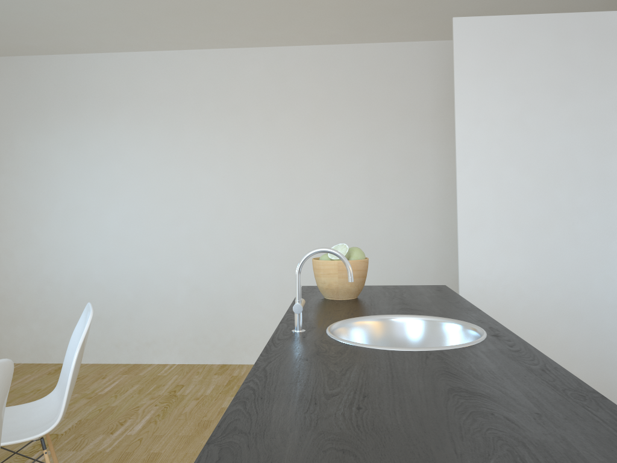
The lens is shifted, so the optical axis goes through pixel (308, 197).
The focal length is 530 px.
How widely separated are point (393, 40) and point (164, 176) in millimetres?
2261

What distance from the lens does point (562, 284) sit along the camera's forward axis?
120 inches

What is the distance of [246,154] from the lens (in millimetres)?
4567

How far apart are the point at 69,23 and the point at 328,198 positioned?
240cm

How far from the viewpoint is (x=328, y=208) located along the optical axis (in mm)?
4504

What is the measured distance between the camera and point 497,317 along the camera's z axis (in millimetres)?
3059

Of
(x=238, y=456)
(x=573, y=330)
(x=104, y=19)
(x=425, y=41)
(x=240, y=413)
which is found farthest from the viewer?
(x=425, y=41)

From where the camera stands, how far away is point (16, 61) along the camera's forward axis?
4.74 meters

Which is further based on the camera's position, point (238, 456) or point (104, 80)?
point (104, 80)

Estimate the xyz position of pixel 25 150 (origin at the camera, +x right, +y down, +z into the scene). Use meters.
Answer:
(-2.50, -0.42, 4.71)

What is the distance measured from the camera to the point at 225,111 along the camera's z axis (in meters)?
4.59

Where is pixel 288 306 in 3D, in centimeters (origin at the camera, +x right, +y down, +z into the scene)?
(-17, 92, 450)

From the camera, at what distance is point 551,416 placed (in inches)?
30.6

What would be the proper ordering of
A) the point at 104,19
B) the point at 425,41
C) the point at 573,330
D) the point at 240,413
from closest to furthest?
1. the point at 240,413
2. the point at 573,330
3. the point at 104,19
4. the point at 425,41

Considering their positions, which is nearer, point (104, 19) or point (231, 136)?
point (104, 19)

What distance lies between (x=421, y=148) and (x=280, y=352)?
3.53 metres

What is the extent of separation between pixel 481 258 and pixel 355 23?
204 centimetres

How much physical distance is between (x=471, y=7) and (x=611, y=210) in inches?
66.9

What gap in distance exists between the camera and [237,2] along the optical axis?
142 inches

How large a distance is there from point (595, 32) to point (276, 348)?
2852mm

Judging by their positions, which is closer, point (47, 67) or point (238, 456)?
point (238, 456)

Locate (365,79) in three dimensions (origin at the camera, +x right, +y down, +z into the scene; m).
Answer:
(0.48, -1.00, 4.52)

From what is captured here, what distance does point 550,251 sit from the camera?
305 cm
